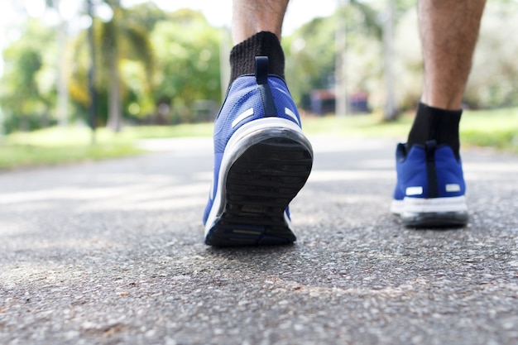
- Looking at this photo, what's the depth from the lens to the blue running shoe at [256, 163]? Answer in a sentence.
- The blue running shoe at [256, 163] appears at a camera distance of 34.6 inches.
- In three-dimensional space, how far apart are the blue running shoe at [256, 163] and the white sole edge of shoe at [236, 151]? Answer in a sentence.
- The vector from the blue running shoe at [256, 163] to the white sole edge of shoe at [236, 151] has a length of 1.0 inches.
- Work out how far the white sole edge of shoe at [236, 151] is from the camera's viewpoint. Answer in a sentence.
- By my estimate, the white sole edge of shoe at [236, 151] is 34.7 inches from the camera.
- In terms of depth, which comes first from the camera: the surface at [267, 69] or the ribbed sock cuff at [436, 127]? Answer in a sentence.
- Looking at the surface at [267, 69] and the ribbed sock cuff at [436, 127], what sits nearer the lens is the surface at [267, 69].
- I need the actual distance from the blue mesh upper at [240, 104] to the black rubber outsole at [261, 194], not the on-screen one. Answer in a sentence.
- Going straight from the blue mesh upper at [240, 104] to the black rubber outsole at [261, 194] covers 4.4 inches.
